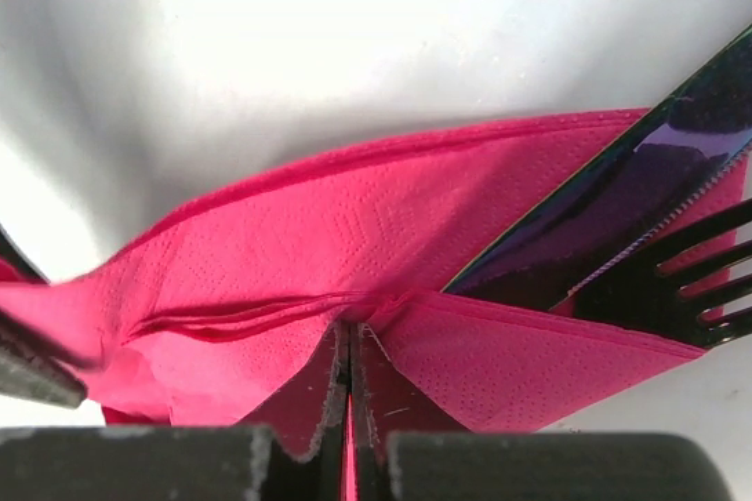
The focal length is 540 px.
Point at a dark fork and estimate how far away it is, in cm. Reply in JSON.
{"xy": [700, 268], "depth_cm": 10.2}
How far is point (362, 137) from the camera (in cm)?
12.7
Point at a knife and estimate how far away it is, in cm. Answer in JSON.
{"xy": [627, 193], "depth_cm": 10.2}
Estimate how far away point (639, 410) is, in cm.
12.1
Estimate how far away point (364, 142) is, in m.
0.126
